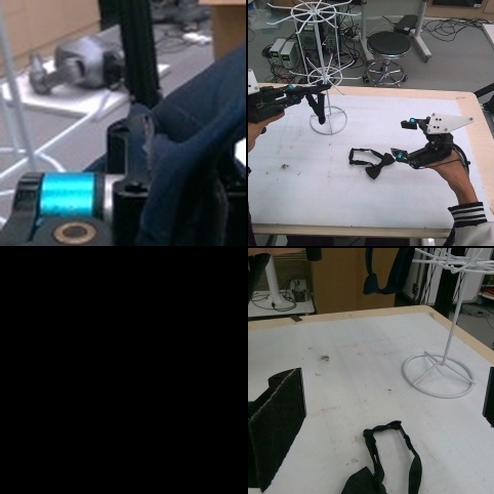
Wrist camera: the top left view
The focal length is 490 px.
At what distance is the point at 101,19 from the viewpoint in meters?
3.706

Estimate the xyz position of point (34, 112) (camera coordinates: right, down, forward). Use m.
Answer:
(-0.450, -0.051, 2.469)

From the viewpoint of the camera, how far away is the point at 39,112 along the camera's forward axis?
2459mm

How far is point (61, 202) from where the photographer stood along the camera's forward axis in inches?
3.52

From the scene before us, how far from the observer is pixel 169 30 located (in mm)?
3560

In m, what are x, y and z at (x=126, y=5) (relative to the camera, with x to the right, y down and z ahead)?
(0.010, -0.353, 1.464)

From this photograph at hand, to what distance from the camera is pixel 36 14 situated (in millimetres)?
3199

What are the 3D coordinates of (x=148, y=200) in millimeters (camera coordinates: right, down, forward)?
(5, 14, 86)

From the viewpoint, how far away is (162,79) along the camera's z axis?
2.685m

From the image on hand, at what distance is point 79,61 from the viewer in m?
2.479

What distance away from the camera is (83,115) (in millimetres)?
2326

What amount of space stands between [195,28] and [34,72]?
1352mm

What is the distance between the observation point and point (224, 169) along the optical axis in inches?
3.57
